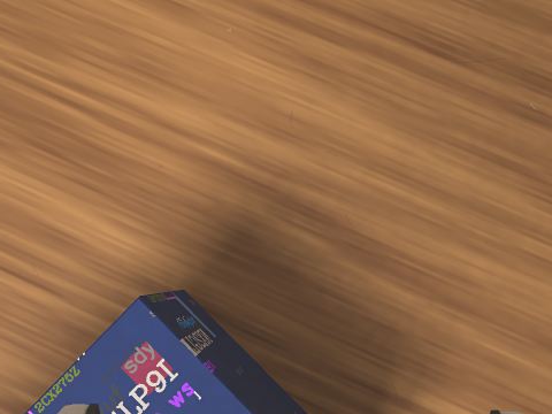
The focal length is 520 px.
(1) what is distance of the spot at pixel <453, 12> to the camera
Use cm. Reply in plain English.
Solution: I'd say 29.1 cm.
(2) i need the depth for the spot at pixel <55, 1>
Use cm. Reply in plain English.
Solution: The depth is 30.1 cm.
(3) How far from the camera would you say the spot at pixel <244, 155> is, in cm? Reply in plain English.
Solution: I'd estimate 28.5 cm.
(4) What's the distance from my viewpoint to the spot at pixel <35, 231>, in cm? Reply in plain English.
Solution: I'd estimate 28.5 cm.
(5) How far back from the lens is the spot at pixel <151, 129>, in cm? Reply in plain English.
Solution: About 28.9 cm from the camera.
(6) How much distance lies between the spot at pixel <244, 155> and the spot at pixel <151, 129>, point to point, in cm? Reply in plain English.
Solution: Looks like 5.4 cm.
